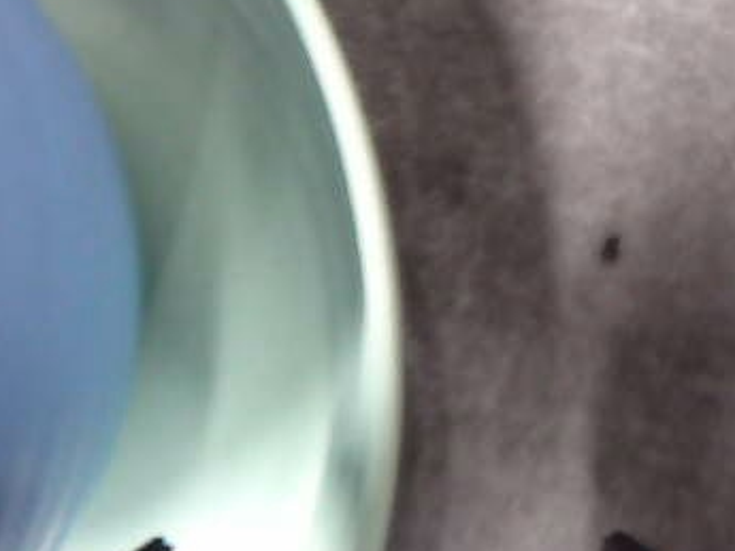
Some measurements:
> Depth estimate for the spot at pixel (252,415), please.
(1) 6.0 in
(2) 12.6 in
1
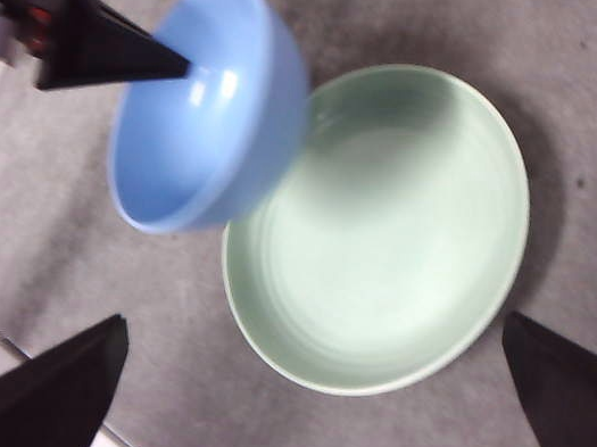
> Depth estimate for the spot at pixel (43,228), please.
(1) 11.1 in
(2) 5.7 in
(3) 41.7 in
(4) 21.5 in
4
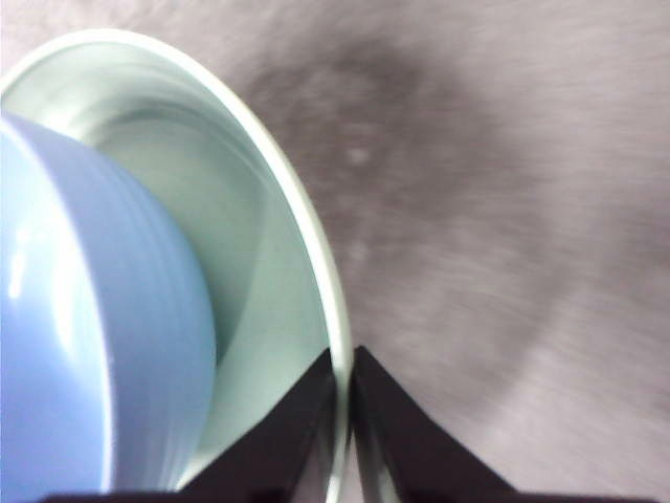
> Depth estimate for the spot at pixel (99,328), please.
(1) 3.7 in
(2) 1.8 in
1
